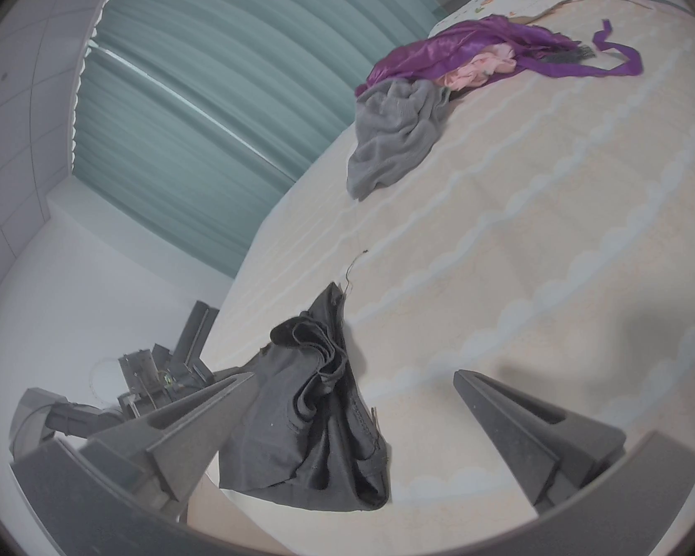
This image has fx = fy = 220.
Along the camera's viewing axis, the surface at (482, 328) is 12.6 centimetres out.
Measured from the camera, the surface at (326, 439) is 16.0 centimetres away.
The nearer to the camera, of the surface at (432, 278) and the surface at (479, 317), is the surface at (479, 317).
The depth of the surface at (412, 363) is 15.3 centimetres.
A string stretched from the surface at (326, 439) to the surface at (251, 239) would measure 222.2 centimetres.
